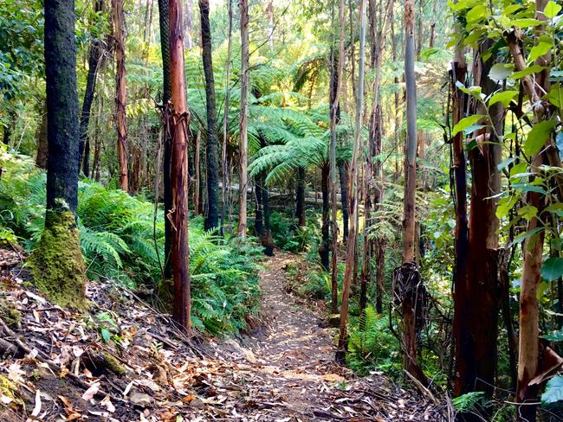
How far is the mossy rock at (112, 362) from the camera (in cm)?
275.2
